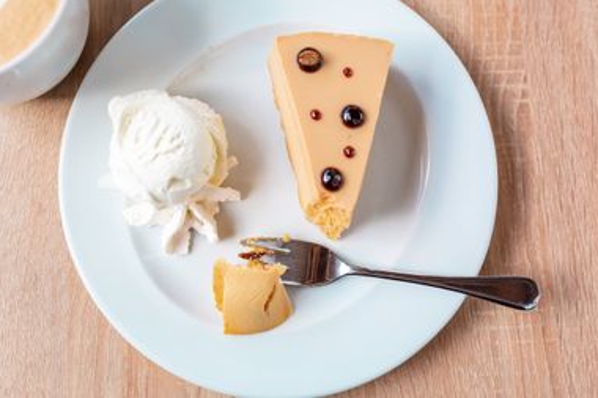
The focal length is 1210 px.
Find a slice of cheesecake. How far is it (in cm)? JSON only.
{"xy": [329, 117], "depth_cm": 57.3}
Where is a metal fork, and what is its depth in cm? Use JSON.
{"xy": [332, 266], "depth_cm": 56.1}
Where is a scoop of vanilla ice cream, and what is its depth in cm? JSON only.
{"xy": [170, 164], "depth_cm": 55.3}
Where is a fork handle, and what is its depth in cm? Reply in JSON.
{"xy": [472, 287], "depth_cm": 55.3}
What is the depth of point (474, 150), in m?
0.571
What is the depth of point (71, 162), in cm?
56.5
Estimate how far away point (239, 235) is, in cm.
57.0
